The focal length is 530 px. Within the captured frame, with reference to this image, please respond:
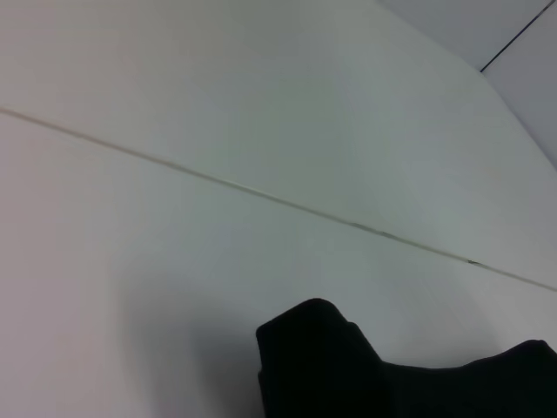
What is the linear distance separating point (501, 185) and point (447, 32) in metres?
0.42

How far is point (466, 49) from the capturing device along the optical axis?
0.99 meters

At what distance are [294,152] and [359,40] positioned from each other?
1.156 ft

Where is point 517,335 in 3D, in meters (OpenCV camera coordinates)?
(0.190, 0.096, 0.415)

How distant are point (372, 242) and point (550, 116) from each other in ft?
2.32

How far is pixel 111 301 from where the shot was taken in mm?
213

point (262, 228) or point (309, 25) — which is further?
point (309, 25)

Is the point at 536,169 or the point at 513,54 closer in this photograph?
the point at 536,169

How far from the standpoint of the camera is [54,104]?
0.27 meters

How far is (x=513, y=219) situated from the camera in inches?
23.42

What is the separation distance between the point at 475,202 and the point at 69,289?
1.483ft

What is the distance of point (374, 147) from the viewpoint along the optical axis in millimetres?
485

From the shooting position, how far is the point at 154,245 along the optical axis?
0.25m

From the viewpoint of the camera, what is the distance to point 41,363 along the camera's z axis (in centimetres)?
18.2

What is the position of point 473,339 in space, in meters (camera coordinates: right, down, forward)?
(0.139, 0.088, 0.370)

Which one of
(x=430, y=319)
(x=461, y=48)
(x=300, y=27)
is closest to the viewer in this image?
(x=430, y=319)

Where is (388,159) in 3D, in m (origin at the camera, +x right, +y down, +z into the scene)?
(0.106, -0.048, 0.487)

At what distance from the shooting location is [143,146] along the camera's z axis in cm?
28.8

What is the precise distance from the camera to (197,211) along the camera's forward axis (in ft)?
0.92

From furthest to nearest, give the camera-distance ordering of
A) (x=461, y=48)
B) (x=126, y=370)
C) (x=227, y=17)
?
(x=461, y=48), (x=227, y=17), (x=126, y=370)

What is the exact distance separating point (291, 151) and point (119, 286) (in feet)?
0.65

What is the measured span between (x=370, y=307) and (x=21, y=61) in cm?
23.5

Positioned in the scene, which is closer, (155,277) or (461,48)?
(155,277)
